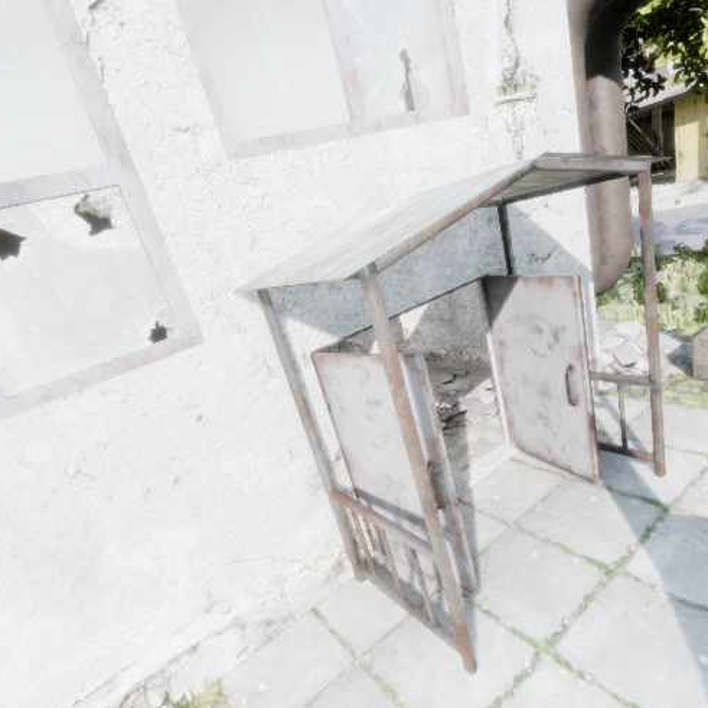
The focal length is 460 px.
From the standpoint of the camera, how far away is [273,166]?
12.2 feet

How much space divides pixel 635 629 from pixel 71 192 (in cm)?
489

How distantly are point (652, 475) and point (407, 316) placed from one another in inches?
220

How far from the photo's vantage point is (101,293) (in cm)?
1912

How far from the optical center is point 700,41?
9597 mm

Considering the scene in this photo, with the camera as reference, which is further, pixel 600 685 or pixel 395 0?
pixel 395 0

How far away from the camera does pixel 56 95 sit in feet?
31.2

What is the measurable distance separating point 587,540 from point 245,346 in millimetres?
3515

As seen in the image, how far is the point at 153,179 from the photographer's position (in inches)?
128

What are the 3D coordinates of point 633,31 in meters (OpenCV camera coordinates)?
(5.97, -6.84, 10.52)

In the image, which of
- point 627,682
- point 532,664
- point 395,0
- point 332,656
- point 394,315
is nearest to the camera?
point 627,682

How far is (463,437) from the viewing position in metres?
6.33

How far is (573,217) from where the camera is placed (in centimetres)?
601

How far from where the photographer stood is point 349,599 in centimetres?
419

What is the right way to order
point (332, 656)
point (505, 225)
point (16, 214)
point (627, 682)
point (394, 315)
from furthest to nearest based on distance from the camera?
point (16, 214), point (505, 225), point (394, 315), point (332, 656), point (627, 682)

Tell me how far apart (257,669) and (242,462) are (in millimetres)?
1798

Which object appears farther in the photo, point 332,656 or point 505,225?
point 505,225

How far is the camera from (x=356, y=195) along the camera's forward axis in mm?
4181

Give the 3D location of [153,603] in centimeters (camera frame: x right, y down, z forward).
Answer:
(-154, 193, 339)

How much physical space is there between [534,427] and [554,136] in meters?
3.42

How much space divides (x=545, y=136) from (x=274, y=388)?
4361 millimetres

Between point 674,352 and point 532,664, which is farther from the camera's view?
point 674,352

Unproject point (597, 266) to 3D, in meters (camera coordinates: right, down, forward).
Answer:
(3.73, -1.32, 7.23)
